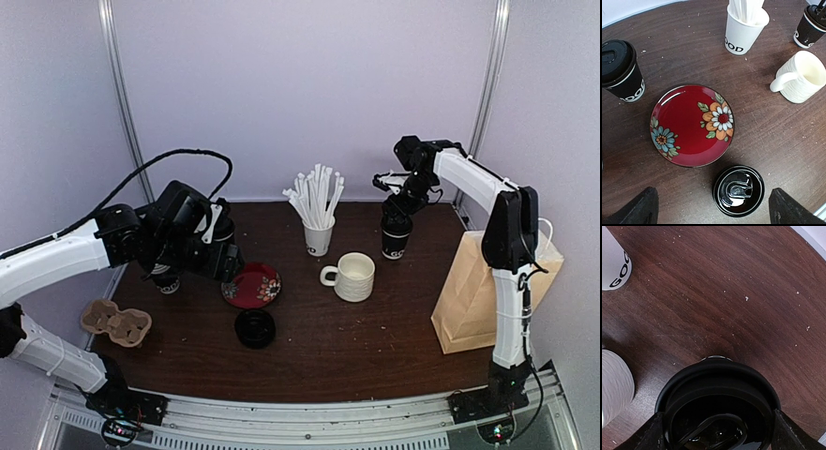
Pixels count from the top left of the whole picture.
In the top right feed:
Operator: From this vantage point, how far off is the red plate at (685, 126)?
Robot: approximately 29.2 centimeters
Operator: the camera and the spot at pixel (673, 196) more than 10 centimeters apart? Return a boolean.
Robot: true
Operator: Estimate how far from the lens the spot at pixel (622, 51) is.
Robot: approximately 20.0 centimeters
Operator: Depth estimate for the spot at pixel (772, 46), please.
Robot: approximately 39.2 centimeters
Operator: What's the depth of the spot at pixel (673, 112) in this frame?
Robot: approximately 29.6 centimeters
